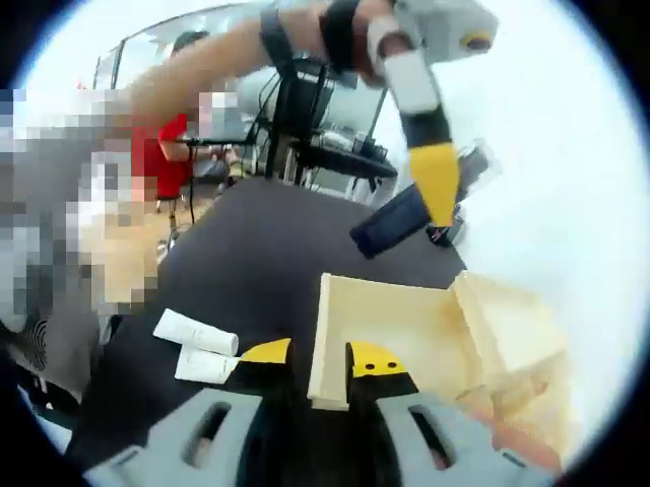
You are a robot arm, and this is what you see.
Query: Tell me the distance from the viewpoint to the spot at [328, 157].
A) 118.9 centimeters B) 27.0 centimeters C) 249.5 centimeters D) 56.7 centimeters
Result: A) 118.9 centimeters
Query: Which is nearer to the camera, would you say: the spot at [318, 246] or the spot at [211, 295]?
A) the spot at [318, 246] B) the spot at [211, 295]
Result: B) the spot at [211, 295]
Query: farther from camera: the spot at [206, 367] than the spot at [425, 283]?
A) Yes B) No
Result: B) No
Query: What's the range from the camera to the spot at [320, 261]?
A) 39.5 centimeters B) 80.3 centimeters C) 163.4 centimeters
Result: A) 39.5 centimeters
